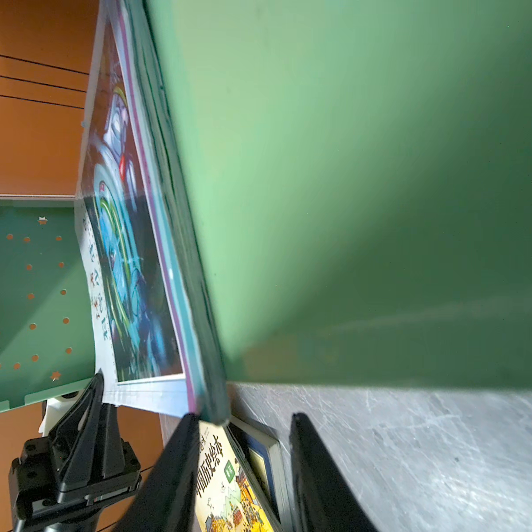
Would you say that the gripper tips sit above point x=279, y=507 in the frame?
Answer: Yes
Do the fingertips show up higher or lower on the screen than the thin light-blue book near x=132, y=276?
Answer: Lower
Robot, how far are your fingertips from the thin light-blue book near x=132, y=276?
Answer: About 99 millimeters
